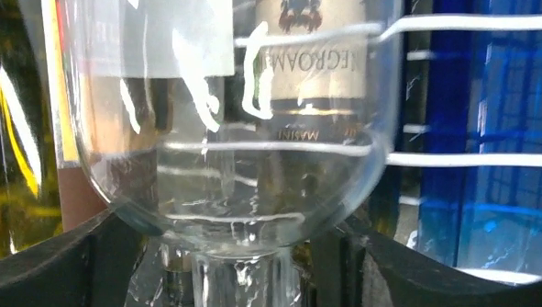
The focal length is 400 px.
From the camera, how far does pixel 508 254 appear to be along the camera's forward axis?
0.742 feet

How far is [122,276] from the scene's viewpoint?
122 millimetres

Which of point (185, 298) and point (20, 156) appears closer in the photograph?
point (20, 156)

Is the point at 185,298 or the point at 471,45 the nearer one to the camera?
the point at 471,45

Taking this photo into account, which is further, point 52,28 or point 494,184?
point 494,184

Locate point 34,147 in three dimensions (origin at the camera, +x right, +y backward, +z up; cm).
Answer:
(-8.4, -13.5, 0.2)

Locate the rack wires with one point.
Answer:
(499, 23)

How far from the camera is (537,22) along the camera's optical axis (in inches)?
8.03

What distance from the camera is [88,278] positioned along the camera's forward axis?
9.5 cm

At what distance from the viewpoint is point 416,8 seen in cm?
21.9

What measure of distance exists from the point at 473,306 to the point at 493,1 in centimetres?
20.8

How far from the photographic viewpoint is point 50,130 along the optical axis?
0.13 metres

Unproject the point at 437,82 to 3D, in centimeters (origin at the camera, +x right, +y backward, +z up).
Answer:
(8.9, -22.0, 3.8)

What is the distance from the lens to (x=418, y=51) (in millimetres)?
221

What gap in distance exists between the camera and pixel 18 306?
0.06m

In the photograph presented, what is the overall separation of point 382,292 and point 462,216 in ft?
0.57

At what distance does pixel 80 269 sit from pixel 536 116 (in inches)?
8.65

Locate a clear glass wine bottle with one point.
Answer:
(224, 73)

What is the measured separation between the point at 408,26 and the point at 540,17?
2.39 inches
